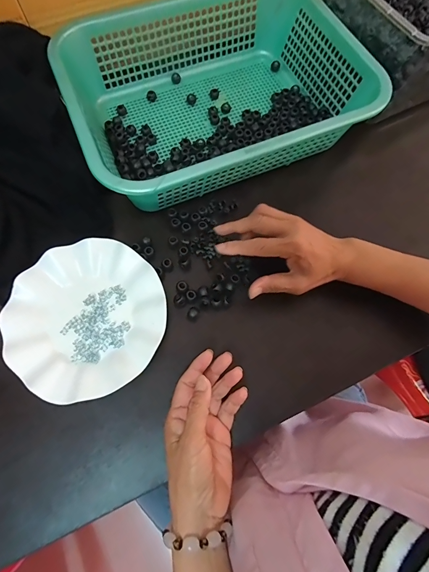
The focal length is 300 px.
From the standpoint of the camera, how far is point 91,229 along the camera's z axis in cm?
38.1

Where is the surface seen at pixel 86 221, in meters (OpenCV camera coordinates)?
(-0.165, -0.084, 0.379)

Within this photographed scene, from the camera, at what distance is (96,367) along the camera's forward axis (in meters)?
0.34

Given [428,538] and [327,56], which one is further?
[327,56]

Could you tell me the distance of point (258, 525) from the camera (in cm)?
25.6

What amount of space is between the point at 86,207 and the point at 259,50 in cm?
41.1

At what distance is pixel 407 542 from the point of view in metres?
0.18

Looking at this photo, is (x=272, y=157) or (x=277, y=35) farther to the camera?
(x=277, y=35)

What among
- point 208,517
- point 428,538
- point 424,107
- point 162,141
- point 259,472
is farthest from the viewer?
point 424,107

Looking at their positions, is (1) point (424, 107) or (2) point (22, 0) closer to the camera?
(2) point (22, 0)

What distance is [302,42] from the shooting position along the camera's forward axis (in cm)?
46.3

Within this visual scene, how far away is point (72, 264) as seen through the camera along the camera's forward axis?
1.234ft

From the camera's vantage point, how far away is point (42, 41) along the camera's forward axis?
15.09 inches

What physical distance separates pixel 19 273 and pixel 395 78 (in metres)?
0.55

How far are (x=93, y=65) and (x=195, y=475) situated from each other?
54.4 centimetres

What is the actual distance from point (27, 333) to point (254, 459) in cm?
30.6

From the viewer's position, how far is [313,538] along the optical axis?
8.40 inches

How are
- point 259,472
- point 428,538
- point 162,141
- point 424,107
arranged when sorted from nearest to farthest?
point 428,538 → point 259,472 → point 162,141 → point 424,107

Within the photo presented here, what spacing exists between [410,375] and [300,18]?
70.2 centimetres

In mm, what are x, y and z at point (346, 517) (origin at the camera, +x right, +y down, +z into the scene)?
(86, 151, 211)

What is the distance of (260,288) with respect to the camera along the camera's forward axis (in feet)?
1.16

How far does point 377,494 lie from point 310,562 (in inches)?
2.34

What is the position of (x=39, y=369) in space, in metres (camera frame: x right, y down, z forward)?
(-0.198, 0.093, 0.336)
